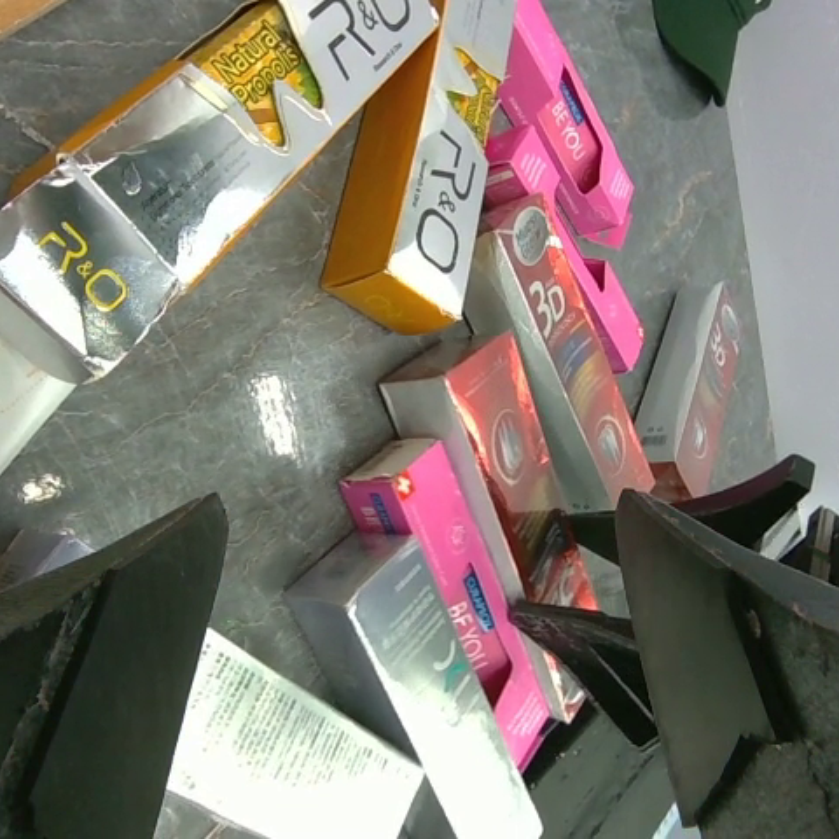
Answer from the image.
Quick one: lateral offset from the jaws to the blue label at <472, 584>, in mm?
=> right: 23 mm
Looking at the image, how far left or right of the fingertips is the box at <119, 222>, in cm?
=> left: 8.3 cm
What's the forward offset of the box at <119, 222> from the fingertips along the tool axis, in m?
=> 0.083 m
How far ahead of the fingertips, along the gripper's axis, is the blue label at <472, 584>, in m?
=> 0.057 m
